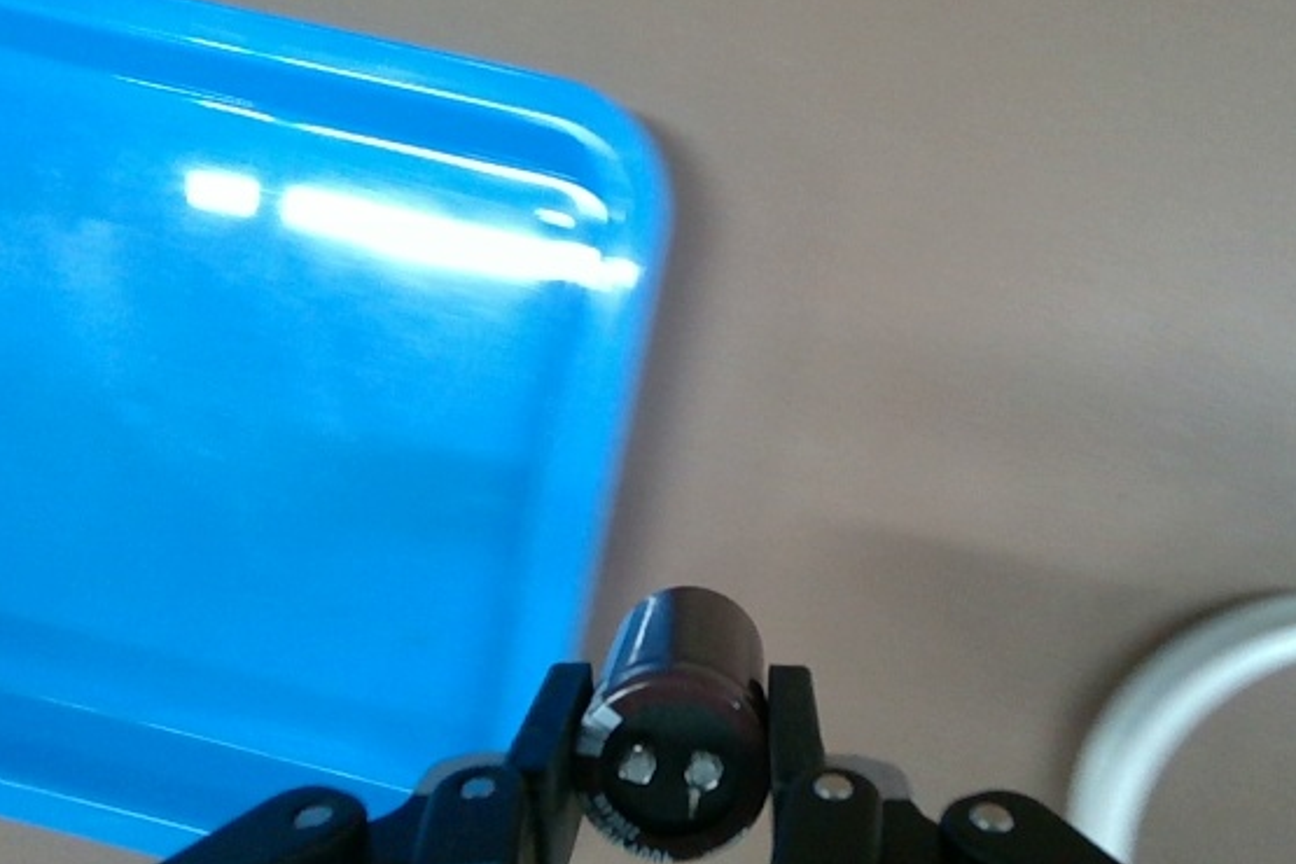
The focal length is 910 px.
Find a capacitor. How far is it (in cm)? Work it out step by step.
Location: (680, 659)
Opposite edges: (581, 728), (766, 719)
Size in pixels = sqrt((766 - 581)^2 + (728 - 719)^2) = 185 px
Physical size: about 2.7 cm
Depth = focal length * physical size / size in pixels = 910 * 2.7 / 185 = 13.3 cm
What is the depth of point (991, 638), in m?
0.30
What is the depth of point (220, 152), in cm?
29.1
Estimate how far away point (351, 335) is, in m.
0.29
